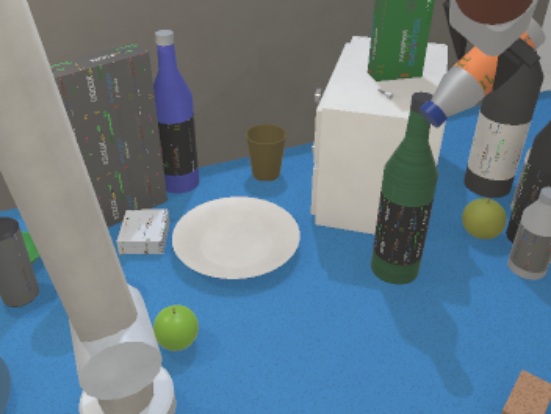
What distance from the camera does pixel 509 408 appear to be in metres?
0.679

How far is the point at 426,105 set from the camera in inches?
24.34

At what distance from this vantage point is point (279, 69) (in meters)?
1.219

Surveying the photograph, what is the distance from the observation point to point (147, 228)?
946 millimetres

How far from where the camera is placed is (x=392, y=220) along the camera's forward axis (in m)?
0.821

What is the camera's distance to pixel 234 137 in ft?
4.163

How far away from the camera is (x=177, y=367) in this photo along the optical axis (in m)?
0.759
